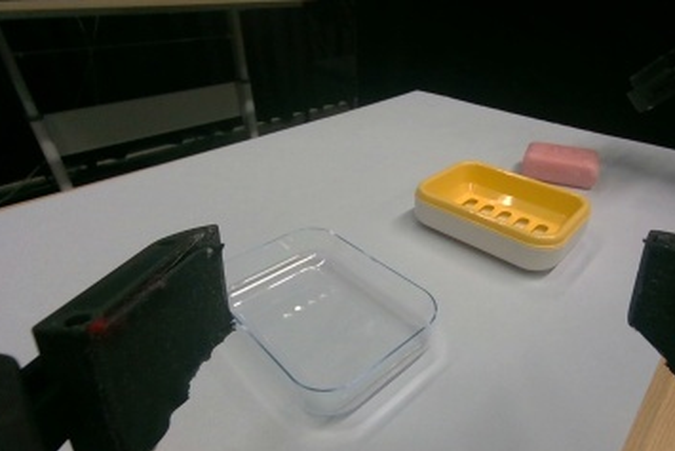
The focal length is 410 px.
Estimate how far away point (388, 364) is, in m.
0.221
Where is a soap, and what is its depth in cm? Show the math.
Position in the image: (561, 164)
Opposite edges: (523, 158), (598, 171)
Size in the image = sqrt((598 - 523)**2 + (171 - 158)**2) = 76 px
Actual size ~ 7.6 cm
Distance from the camera = focal length * actual size / size in the image = 410 * 7.6 / 76 = 41.0 cm
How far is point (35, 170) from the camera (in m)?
1.722
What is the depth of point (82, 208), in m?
0.393
